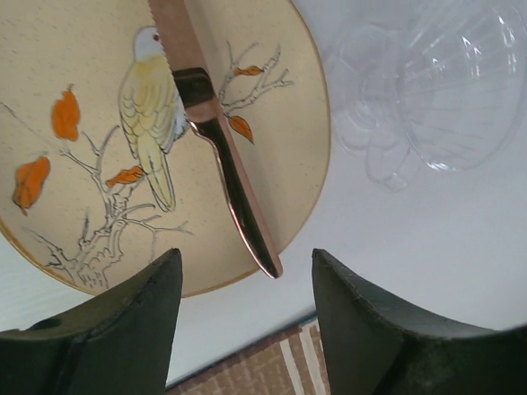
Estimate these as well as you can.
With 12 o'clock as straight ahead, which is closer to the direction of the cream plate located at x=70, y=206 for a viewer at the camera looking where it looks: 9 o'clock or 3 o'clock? 9 o'clock
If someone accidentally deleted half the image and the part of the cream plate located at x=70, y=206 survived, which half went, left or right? right
